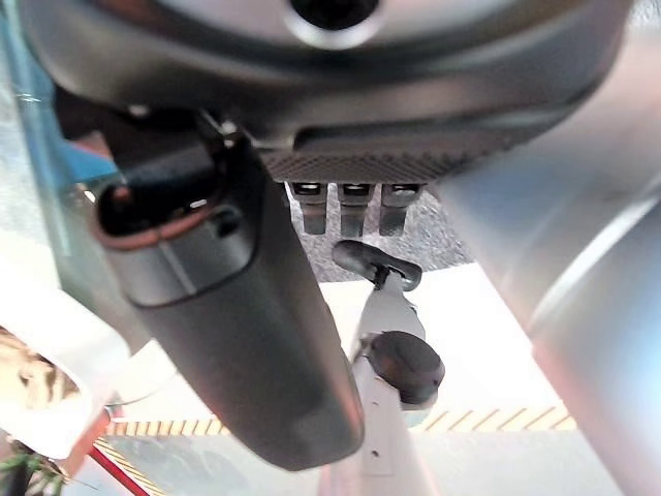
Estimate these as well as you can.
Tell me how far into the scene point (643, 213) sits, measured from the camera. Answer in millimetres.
Around 64 mm.
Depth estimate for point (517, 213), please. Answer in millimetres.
Depth: 89 mm.
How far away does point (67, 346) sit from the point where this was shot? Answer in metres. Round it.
0.33 m from the camera.
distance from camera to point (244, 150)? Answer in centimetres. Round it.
Roughly 6 cm from the viewpoint.
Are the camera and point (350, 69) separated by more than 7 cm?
No
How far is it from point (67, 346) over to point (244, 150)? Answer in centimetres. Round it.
I get 39 cm.
